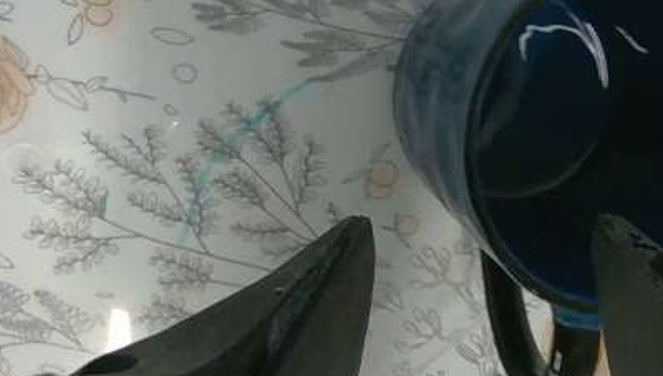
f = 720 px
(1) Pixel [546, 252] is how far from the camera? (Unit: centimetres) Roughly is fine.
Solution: 20 centimetres from the camera.
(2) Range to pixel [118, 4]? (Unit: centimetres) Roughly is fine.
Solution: 22 centimetres, roughly.
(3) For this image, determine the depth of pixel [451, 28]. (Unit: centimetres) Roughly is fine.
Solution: Pixel [451, 28] sits about 18 centimetres away.
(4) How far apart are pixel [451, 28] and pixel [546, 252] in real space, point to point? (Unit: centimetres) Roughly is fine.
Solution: Best guess: 7 centimetres.
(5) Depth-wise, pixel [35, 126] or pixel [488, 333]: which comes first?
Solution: Closer: pixel [35, 126]
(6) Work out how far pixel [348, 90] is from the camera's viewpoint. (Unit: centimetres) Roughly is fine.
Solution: I'd estimate 23 centimetres.
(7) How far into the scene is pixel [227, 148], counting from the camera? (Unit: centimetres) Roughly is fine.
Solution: 23 centimetres.
